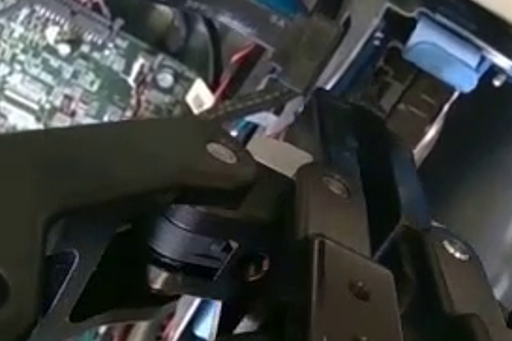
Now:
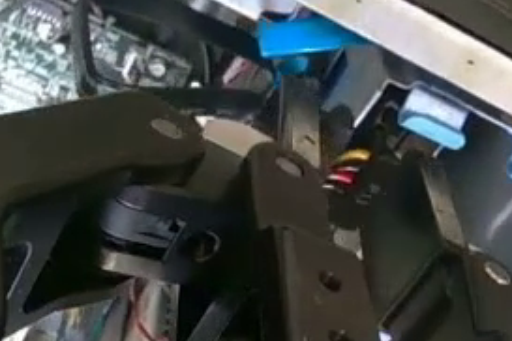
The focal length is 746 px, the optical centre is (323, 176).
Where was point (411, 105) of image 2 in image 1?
[416, 38]
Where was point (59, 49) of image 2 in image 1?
[64, 51]
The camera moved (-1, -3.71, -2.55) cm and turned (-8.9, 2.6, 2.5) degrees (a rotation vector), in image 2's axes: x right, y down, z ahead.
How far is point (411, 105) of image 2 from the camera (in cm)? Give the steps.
Match in image 1: (416, 38)
Lens distortion: small
With the camera's turn undone = (416, 38) rotated by (8.9, -2.6, -2.5) degrees = (376, -89)
Shift in y = -89 - 105 = -194 px
Pixels from centre = -89 - 176 = -265 px
Depth = (focal length * move down - pixels from centre * move ahead) / shift = (746 * (-3.71) - (-265) * (-2.55)) / (-194) = (-2767.66 - 675.75) / (-194) = -3443.41 / (-194) = 17.7 cm
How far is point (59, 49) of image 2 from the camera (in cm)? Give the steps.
Match in image 1: (64, 51)
Lens distortion: small
With the camera's turn undone = (64, 51) rotated by (8.9, -2.6, -2.5) degrees = (6, -63)
Shift in y = -63 - 49 = -112 px
Pixels from centre = -63 - 176 = -239 px
Depth = (focal length * move down - pixels from centre * move ahead) / shift = (746 * (-3.71) - (-239) * (-2.55)) / (-112) = (-2767.66 - 609.45) / (-112) = -3377.11 / (-112) = 30.2 cm
